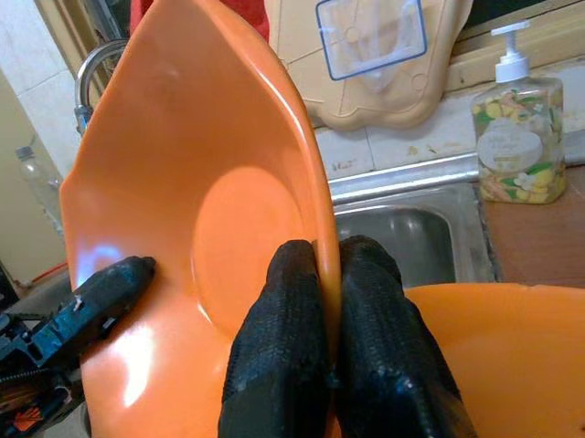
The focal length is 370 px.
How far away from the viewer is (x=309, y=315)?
6.5 centimetres

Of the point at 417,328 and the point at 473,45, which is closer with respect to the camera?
the point at 417,328

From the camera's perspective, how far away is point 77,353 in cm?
20.9

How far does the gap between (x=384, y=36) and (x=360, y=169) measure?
19.8 centimetres

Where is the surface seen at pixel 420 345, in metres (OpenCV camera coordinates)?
(0.021, 0.022, 0.061)

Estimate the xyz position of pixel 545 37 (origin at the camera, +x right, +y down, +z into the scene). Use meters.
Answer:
(0.303, -0.213, 0.436)

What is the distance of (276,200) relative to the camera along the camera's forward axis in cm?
15.6

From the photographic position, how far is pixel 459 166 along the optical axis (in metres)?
0.501

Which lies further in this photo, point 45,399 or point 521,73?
point 521,73

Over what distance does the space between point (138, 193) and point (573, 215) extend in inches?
15.06

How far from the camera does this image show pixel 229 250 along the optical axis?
19.4 centimetres

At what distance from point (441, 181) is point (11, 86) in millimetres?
900

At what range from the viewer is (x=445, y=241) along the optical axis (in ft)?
1.325

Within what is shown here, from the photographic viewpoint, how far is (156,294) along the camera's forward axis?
8.87 inches

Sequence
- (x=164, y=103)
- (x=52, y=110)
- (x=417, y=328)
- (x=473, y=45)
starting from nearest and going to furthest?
(x=417, y=328) < (x=164, y=103) < (x=473, y=45) < (x=52, y=110)

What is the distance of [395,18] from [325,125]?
18.5 cm

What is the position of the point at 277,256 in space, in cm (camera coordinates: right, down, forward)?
(-0.3, 0.9, 8.4)

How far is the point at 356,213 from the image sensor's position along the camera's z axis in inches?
20.36

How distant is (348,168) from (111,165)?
0.429m

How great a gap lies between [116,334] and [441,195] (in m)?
0.402

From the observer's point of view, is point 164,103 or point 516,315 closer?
point 164,103

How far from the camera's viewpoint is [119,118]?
194mm

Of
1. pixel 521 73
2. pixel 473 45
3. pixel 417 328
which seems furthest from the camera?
pixel 473 45
